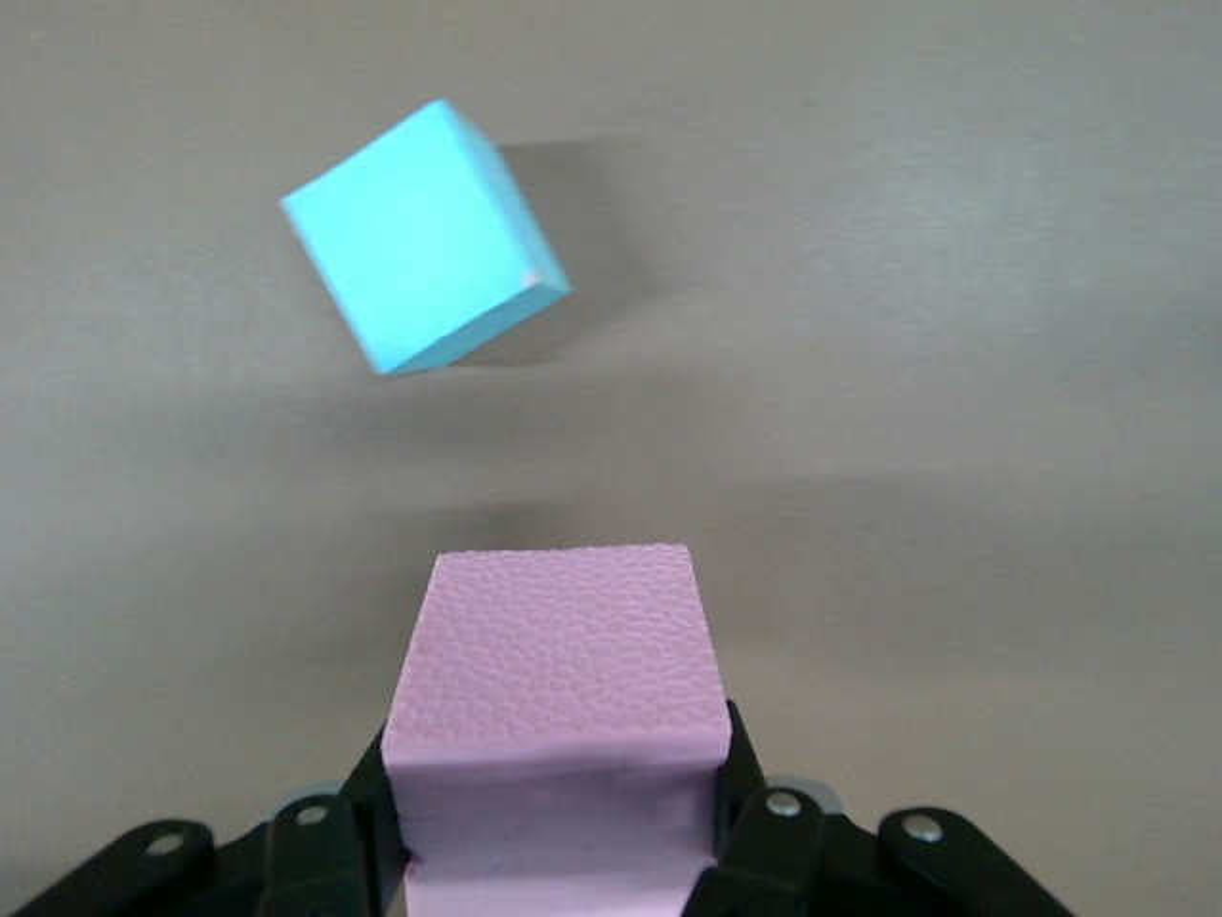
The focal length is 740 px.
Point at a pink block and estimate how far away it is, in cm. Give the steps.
Location: (558, 734)
Endpoints: (386, 730), (728, 730)
Size in pixels = 728 − 386 = 342 px
True size ≈ 5.7 cm
Distance from the camera = focal length × true size ÷ size in pixels = 740 × 5.7 ÷ 342 = 12.3 cm
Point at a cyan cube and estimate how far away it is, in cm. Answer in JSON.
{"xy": [422, 237], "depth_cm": 22.3}
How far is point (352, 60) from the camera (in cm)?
27.5
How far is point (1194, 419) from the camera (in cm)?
26.4
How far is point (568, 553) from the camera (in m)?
0.173
